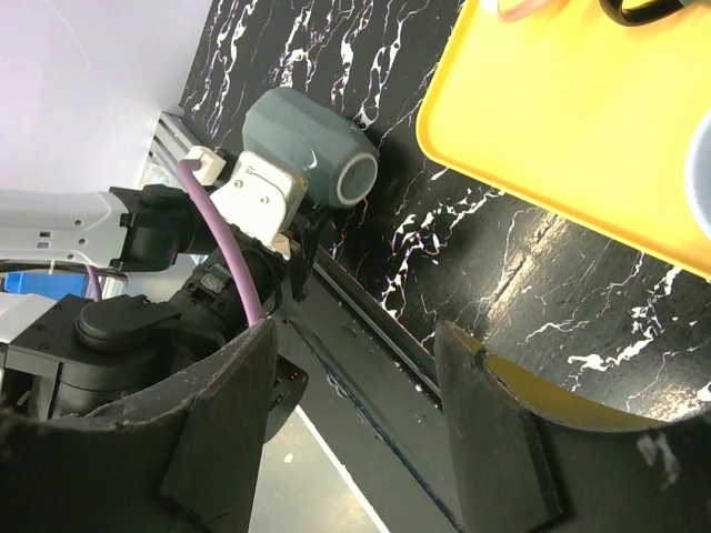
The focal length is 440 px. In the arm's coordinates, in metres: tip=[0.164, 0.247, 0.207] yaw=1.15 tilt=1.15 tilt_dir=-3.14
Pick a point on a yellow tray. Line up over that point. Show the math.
Yellow tray: at (571, 110)
Going straight down, the gripper lands at: (552, 322)
Error right in the image ~ 0.023 m
Error up in the image ~ 0.139 m
Image right, in the arm's axes = (cos(yaw), sin(yaw)) = (cos(1.15), sin(1.15)) = (0.408, 0.913)
Image up, in the arm's axes = (-sin(yaw), cos(yaw)) = (-0.913, 0.408)
Move = error right * image right + error up * image up = 0.023 * (0.408, 0.913) + 0.139 * (-0.913, 0.408) = (-0.118, 0.078) m
Goal = tip + move = (0.164, 0.247) + (-0.118, 0.078) = (0.046, 0.325) m
Distance to move = sqrt((-0.118)**2 + 0.078**2) = 0.141 m
Already lined up (within 0.02 m)? 0.141 >= 0.02, so no
